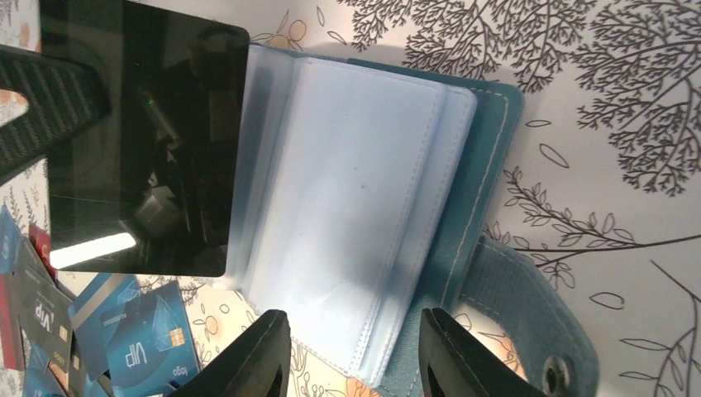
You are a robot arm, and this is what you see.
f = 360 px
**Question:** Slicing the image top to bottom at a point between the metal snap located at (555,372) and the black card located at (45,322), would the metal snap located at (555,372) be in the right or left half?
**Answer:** right

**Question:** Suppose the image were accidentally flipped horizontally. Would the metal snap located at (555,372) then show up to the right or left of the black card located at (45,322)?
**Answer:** left

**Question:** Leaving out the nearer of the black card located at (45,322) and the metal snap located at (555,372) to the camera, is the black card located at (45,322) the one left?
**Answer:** yes

